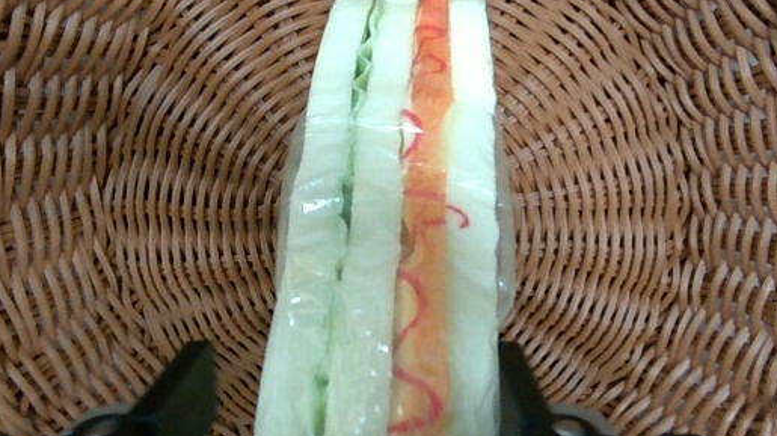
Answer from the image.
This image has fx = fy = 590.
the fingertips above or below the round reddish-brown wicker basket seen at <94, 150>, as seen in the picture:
Below.
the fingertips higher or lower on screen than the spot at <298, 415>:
Higher.
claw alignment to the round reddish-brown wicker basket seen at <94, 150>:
Left 100 mm, up 52 mm.
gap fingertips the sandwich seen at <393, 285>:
48 mm.
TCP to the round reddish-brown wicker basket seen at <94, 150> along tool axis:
61 mm.
